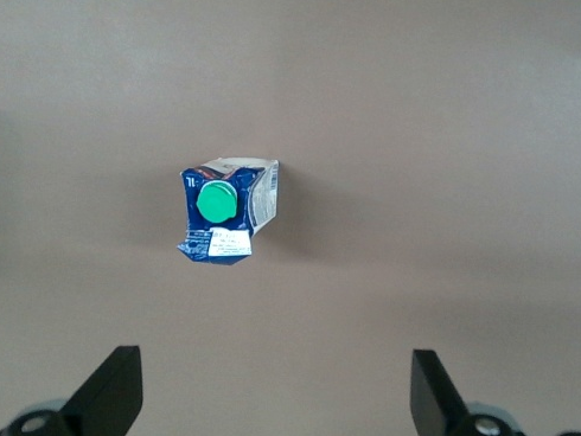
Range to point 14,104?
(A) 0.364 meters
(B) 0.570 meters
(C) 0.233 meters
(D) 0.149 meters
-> (B) 0.570 meters
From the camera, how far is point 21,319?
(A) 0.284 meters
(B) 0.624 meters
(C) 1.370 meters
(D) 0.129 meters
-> (B) 0.624 meters
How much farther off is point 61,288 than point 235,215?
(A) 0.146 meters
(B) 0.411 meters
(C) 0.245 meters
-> (C) 0.245 meters
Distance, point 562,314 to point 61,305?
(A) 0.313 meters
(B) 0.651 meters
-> (B) 0.651 meters
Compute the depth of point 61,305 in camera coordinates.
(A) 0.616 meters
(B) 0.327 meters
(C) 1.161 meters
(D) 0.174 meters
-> (A) 0.616 meters
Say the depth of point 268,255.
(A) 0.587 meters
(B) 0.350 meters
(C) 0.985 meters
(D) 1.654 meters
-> (A) 0.587 meters
